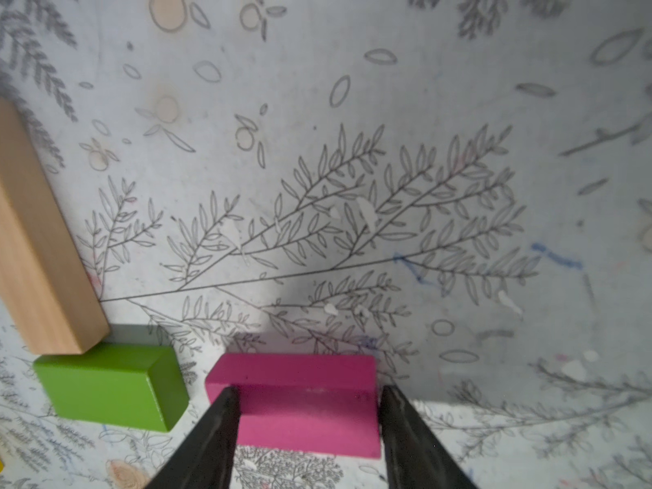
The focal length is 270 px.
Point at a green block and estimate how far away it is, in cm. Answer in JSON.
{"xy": [119, 384], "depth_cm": 10.9}
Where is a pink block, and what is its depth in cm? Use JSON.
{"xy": [309, 403], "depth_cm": 9.1}
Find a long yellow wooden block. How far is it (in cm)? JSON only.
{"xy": [65, 311], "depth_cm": 10.5}
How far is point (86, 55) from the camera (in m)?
0.086
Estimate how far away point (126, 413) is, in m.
0.114
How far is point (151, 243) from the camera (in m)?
0.103
